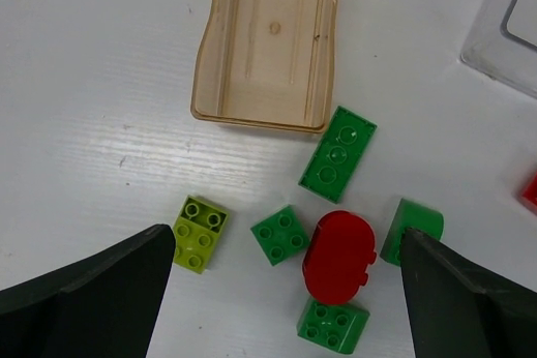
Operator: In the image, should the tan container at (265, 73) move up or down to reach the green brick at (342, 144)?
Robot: Down.
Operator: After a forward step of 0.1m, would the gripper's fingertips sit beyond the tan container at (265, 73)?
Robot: Nope.
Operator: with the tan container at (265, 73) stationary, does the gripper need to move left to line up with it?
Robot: Yep.
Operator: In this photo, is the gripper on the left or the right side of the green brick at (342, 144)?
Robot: Left.
